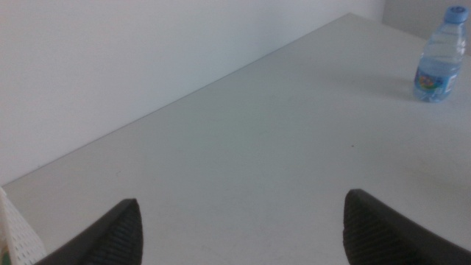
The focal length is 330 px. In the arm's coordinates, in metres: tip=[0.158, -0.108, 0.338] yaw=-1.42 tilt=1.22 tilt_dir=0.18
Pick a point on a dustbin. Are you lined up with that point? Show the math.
Dustbin: at (15, 235)
Going straight down, the gripper lands: below the image
Gap right in the image ≈ -0.270 m
Gap up in the image ≈ 0.137 m
Image right, in the arm's axes = (cos(yaw), sin(yaw)) = (cos(-1.42), sin(-1.42)) = (0.150, -0.989)
Image up, in the arm's axes = (-sin(yaw), cos(yaw)) = (0.989, 0.150)
Move = gap right × image right + gap up × image up = -0.270 × (0.150, -0.989) + 0.137 × (0.989, 0.150) = (0.095, 0.288) m
New position = tip + move = (0.158, -0.108) + (0.095, 0.288) = (0.253, 0.180) m
Distance to move = √(0.095² + 0.288²) = 0.303 m
Lined up (within 0.02 m)? 0.303 ≥ 0.02, so no
